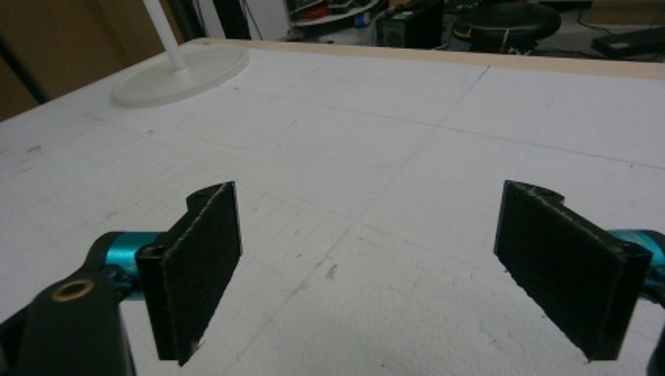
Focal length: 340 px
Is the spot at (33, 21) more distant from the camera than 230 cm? no
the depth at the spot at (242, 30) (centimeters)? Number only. 138.9
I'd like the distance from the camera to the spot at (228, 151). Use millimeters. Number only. 321
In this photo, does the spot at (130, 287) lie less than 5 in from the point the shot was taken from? yes
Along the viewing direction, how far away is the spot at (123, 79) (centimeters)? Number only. 54.4
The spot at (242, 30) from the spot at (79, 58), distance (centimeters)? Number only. 68.1
